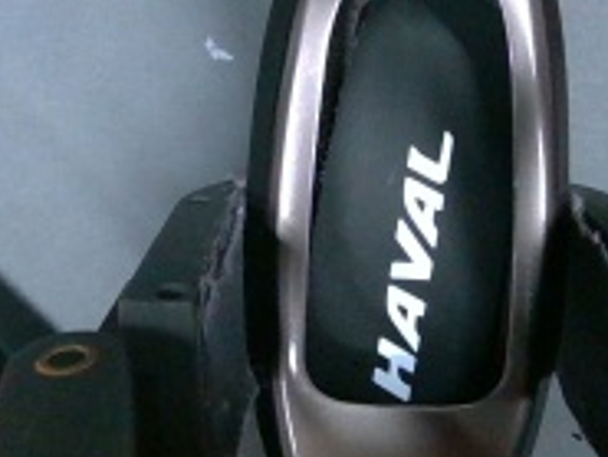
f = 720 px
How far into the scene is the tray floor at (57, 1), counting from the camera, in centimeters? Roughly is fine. Roughly 11 cm from the viewpoint.
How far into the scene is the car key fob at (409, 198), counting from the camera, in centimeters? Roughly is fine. Roughly 8 cm from the viewpoint.
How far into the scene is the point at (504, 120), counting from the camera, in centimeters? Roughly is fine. Roughly 8 cm from the viewpoint.
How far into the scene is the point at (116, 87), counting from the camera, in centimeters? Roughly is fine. Roughly 11 cm from the viewpoint.
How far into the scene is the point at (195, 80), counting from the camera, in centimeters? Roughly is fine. Roughly 11 cm from the viewpoint.
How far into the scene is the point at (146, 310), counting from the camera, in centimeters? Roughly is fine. Roughly 7 cm from the viewpoint.
